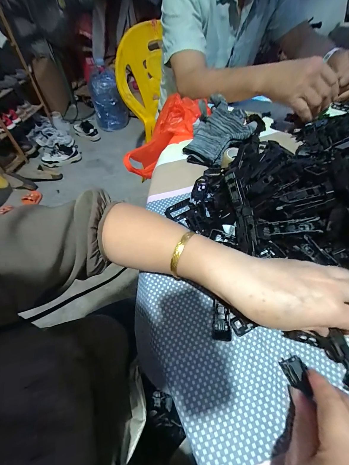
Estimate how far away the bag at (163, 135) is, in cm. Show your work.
Endpoints: (201, 100), (142, 178)
Actual size: about 20.7 cm
Apparent size = sqrt((201 - 142)^2 + (178 - 100)^2) = 98 px
Focal length: about 210 px
Distance from the camera = focal length * actual size / apparent size = 210 * 20.7 / 98 = 44.4 cm
